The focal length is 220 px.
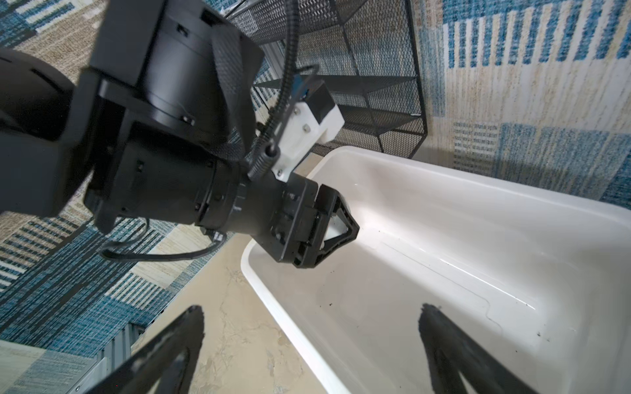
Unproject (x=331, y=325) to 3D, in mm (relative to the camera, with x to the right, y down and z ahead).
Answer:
(32, 203, 367)

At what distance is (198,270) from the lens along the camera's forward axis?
2.202 feet

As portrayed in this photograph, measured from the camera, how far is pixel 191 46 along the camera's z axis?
10.6cm

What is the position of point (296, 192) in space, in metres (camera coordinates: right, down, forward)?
(-0.012, -0.001, 0.175)

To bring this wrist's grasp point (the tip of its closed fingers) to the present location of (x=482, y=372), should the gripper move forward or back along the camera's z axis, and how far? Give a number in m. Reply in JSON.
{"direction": "back", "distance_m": 0.033}

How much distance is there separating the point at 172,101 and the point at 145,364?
4.11 inches

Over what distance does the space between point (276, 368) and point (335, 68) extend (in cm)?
56.8

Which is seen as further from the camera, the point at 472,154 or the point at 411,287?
the point at 472,154

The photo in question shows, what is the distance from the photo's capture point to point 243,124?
0.419 ft

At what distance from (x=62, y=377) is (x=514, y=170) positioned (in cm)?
106.6

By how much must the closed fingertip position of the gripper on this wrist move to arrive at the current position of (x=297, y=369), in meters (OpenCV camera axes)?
(-0.021, 0.210, 0.257)

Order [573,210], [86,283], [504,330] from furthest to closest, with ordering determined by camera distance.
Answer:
[86,283] > [504,330] > [573,210]

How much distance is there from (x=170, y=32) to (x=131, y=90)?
0.107ft

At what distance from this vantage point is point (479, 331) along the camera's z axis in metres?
0.28

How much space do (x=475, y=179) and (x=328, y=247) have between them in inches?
6.54

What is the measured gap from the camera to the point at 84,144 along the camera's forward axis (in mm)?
107

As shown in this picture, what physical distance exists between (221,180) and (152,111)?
0.05 metres

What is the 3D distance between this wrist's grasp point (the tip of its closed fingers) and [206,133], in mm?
105

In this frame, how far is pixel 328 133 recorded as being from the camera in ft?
0.68

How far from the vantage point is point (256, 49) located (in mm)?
120

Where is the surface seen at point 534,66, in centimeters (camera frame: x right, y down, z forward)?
(27.8, -15.0, 27.8)

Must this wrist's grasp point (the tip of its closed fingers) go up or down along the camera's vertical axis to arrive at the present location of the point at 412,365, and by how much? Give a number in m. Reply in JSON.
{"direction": "down", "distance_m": 0.161}

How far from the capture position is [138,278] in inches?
22.72

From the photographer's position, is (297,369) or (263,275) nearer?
(263,275)

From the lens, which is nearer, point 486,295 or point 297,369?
point 486,295

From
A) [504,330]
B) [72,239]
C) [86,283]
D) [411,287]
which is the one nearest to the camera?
[504,330]

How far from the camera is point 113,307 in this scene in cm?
56.2
